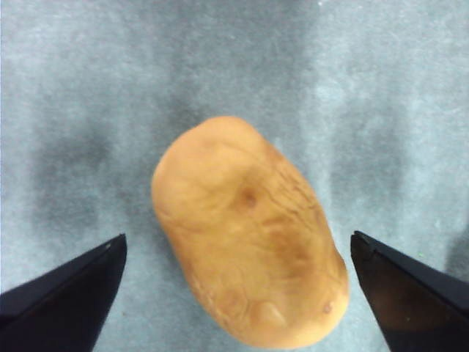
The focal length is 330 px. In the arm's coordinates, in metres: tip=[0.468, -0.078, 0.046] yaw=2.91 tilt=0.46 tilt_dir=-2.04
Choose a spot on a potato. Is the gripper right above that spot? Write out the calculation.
Potato: at (249, 235)
Spot straight below the gripper: (239, 243)
Gap right in the picture: about 0.001 m
Gap up in the picture: about 0.005 m
Picture right, in the arm's axes = (cos(yaw), sin(yaw)) = (cos(2.91), sin(2.91)) = (-0.973, 0.230)
Picture up, in the arm's axes = (-sin(yaw), cos(yaw)) = (-0.230, -0.973)
Move = gap right * picture right + gap up * picture up = 0.001 * (-0.973, 0.230) + 0.005 * (-0.230, -0.973) = (-0.002, -0.005) m
Goal = tip + move = (0.468, -0.078) + (-0.002, -0.005) = (0.466, -0.083) m
Length of the move = sqrt((-0.002)^2 + (-0.005)^2) = 0.005 m
Lined up (within 0.02 m)? 0.005 < 0.02, so yes
